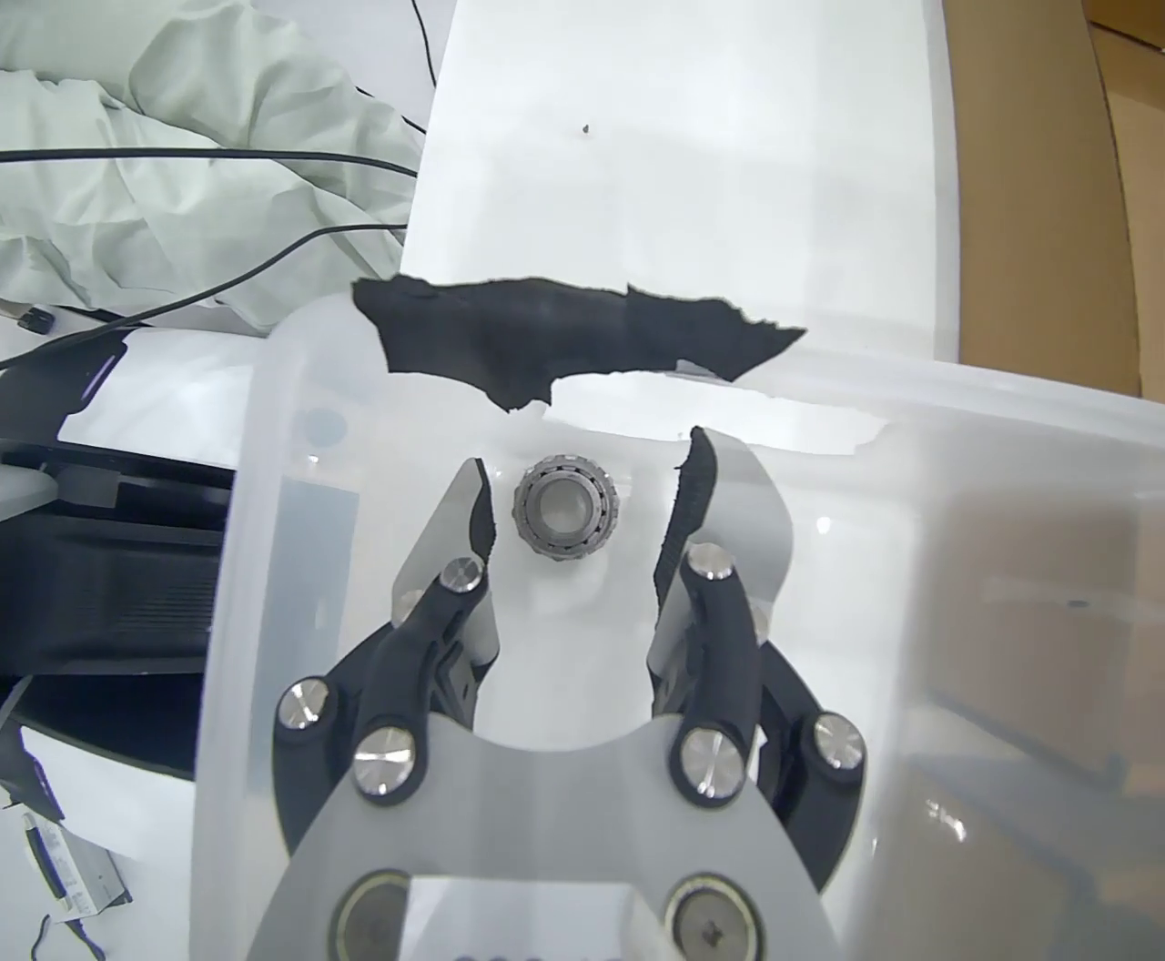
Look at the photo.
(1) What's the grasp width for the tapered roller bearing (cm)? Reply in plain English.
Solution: A grasp on the tapered roller bearing requires a jaw opening of about 3.6 cm.
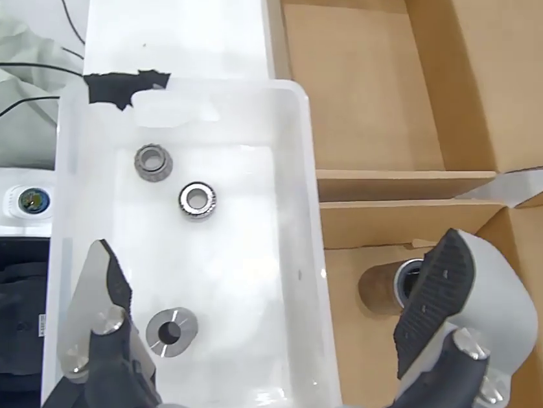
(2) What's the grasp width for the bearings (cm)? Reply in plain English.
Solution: A grasp on the bearings requires a jaw opening of about 3.6 cm.
